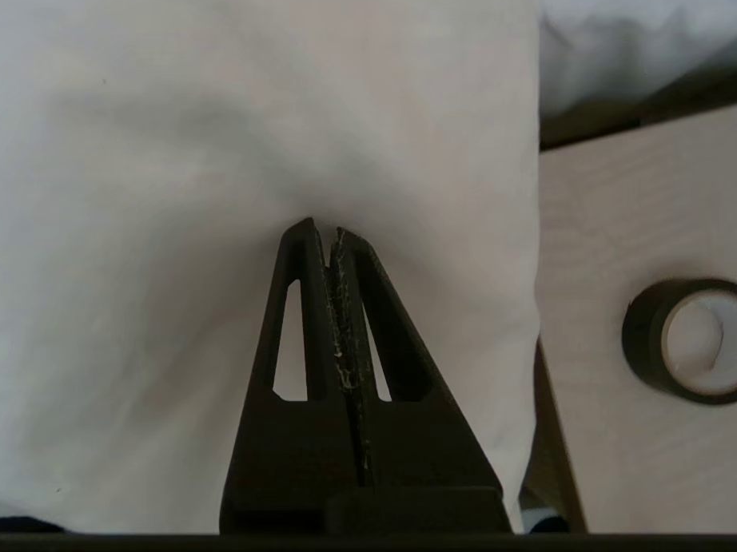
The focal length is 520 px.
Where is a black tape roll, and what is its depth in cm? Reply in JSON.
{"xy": [653, 309], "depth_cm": 22.5}
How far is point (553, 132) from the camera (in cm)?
26.7
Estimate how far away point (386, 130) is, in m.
0.137
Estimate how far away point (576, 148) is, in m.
0.240
